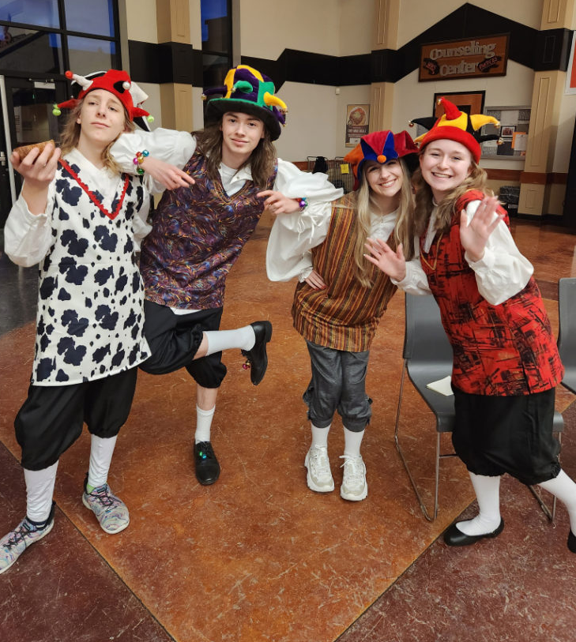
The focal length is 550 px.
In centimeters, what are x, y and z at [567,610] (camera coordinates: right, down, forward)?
(85, 89, 169)

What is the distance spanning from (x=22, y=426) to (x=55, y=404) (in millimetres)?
117

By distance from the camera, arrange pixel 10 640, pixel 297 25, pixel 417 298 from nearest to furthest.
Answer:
1. pixel 10 640
2. pixel 417 298
3. pixel 297 25

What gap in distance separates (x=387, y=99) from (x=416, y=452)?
11047mm

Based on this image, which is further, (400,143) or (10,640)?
(400,143)

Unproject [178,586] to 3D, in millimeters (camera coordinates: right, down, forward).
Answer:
(-349, 849, 1759)

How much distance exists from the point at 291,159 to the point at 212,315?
10.9 meters

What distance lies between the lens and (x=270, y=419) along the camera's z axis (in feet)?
9.36

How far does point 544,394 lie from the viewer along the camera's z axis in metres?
1.72

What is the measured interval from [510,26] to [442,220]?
34.5 ft

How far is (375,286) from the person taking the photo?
204cm

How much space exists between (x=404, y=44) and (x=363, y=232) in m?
11.4

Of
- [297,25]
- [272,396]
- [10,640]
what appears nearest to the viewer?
[10,640]

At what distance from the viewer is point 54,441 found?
1.77 m

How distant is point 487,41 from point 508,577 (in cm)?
1107

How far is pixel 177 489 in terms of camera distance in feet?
7.41

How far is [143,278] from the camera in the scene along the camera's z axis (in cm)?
209

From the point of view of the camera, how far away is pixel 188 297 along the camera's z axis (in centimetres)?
209

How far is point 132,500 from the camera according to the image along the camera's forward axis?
2.18m

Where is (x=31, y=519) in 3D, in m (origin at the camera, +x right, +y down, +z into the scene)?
(-0.89, 0.69, 1.91)

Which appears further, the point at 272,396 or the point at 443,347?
the point at 272,396

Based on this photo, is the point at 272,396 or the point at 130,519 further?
the point at 272,396

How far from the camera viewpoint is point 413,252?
6.54 ft
